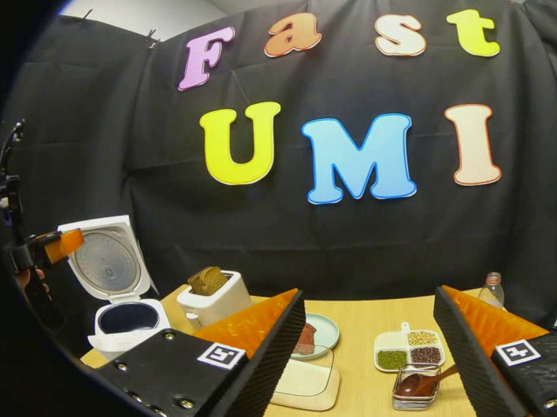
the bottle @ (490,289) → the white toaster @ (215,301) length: 616 mm
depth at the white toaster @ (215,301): 586 mm
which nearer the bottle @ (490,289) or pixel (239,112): The bottle @ (490,289)
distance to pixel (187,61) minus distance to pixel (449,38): 314 mm
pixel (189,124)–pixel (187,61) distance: 341 mm
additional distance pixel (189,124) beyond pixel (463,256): 266 mm
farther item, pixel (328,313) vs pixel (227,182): Pixel (227,182)
